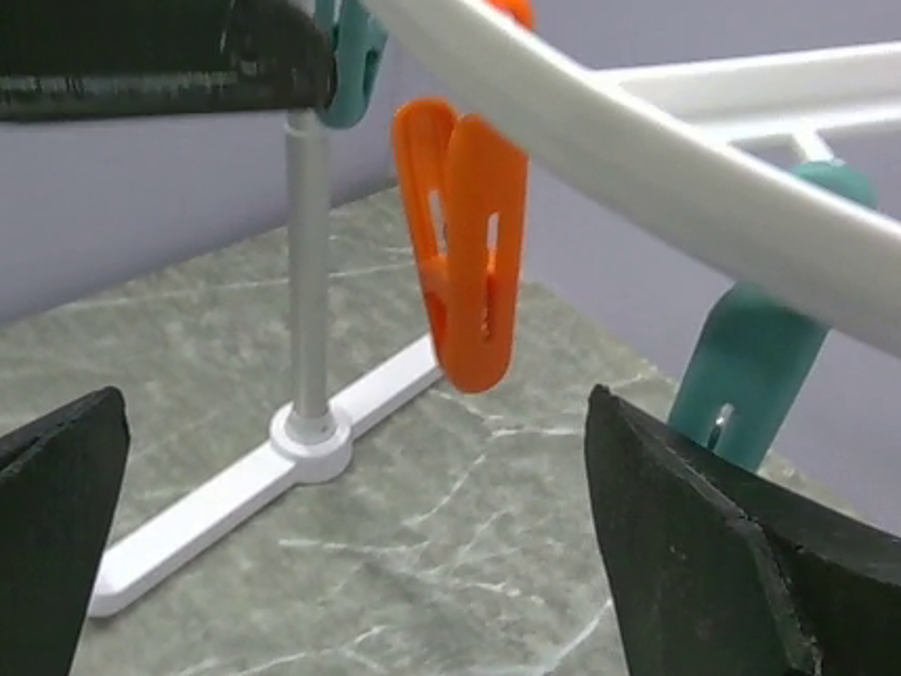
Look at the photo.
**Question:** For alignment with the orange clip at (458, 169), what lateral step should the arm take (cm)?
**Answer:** Right: 1.9 centimetres.

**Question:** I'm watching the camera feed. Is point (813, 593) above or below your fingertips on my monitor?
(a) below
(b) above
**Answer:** a

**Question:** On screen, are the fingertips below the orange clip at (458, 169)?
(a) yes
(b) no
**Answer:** a

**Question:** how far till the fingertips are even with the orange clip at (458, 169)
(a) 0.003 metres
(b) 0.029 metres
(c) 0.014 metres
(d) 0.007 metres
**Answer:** b

